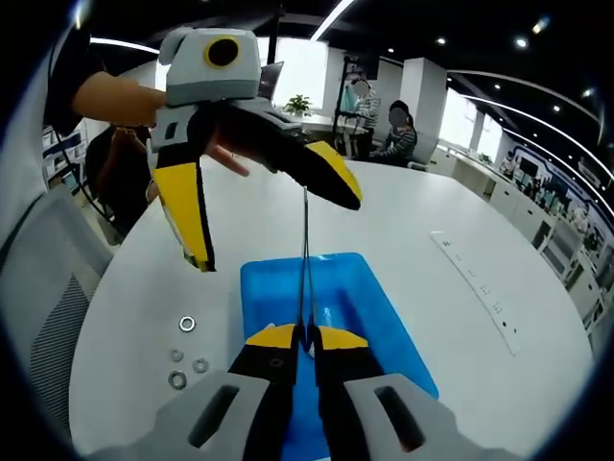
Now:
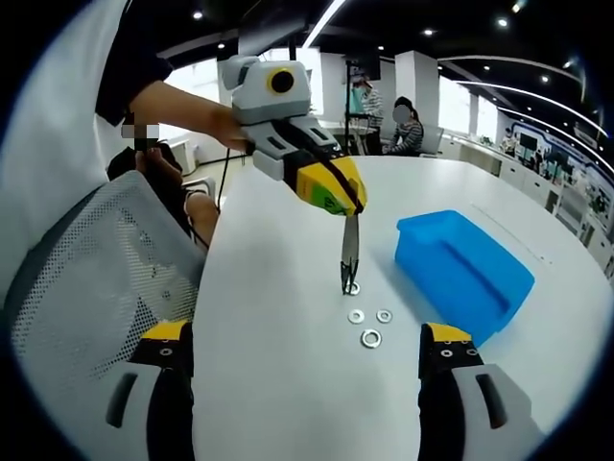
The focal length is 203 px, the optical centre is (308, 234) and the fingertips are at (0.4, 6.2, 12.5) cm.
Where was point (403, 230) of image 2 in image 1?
[243, 276]
